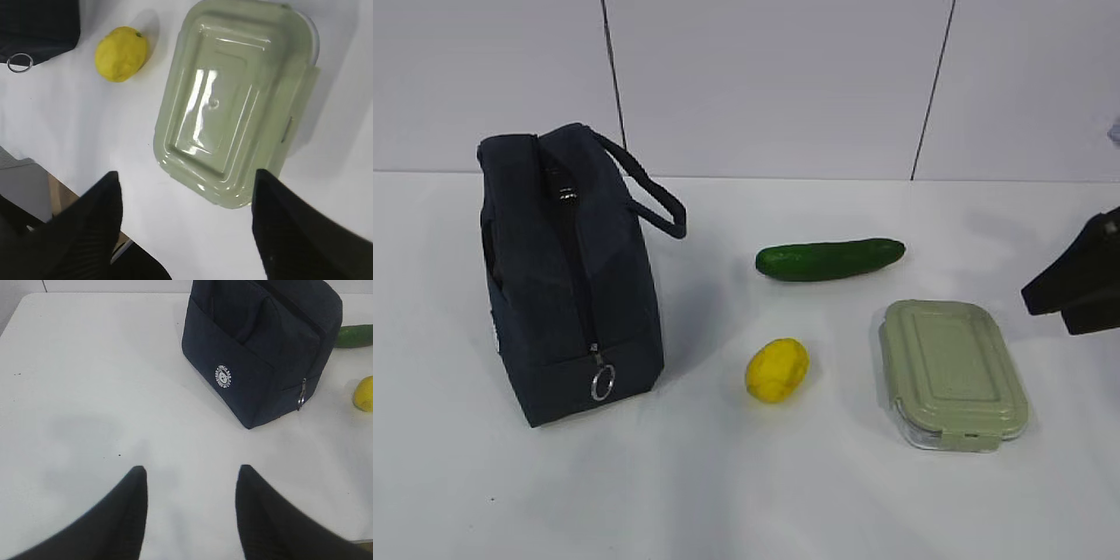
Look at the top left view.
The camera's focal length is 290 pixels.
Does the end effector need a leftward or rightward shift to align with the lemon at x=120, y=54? Left
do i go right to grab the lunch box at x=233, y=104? Yep
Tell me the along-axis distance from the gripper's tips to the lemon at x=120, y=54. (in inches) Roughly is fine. 8 inches
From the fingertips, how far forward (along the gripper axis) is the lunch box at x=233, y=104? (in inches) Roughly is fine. 4 inches
